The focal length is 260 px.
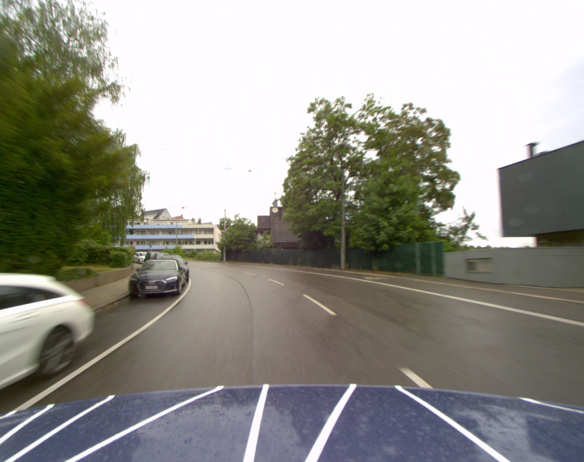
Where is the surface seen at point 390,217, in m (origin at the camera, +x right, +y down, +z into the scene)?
(6.39, -0.78, 17.97)

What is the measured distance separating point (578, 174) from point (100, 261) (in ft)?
80.8

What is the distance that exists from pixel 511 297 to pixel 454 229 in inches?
699

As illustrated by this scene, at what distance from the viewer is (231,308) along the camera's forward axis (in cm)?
753

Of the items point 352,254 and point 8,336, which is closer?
point 8,336

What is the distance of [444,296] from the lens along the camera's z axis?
29.5ft

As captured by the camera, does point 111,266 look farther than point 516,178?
Yes

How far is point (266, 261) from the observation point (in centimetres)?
3395

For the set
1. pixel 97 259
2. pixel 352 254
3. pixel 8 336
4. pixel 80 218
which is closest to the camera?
pixel 8 336

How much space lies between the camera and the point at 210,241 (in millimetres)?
73527

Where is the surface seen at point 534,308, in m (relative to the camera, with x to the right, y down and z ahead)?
(6.18, 2.03, 7.17)

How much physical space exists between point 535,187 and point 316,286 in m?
10.7

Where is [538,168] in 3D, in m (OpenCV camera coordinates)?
(10.76, -2.68, 12.94)

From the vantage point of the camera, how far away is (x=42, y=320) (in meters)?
2.92

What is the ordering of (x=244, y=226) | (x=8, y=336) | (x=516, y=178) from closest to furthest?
(x=8, y=336), (x=516, y=178), (x=244, y=226)

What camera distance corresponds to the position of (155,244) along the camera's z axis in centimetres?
6633

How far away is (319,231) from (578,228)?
1620 centimetres

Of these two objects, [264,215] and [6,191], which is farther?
[264,215]

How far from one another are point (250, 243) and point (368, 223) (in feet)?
77.0

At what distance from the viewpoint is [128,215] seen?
3470cm

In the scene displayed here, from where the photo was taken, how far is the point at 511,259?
10.8 metres

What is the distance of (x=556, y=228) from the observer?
476 inches

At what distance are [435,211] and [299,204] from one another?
14.0 meters
